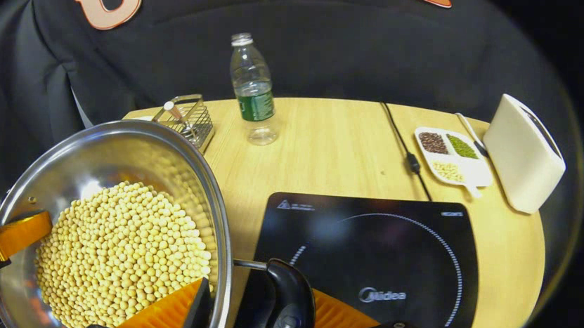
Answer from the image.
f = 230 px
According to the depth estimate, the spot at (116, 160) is 0.157 metres from the camera.
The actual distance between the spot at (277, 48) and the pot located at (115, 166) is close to 0.418 metres.
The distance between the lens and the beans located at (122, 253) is 0.128 metres.
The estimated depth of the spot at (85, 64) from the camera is 0.390 metres.
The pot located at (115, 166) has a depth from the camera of 0.161 metres.
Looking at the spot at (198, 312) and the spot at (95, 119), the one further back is the spot at (95, 119).
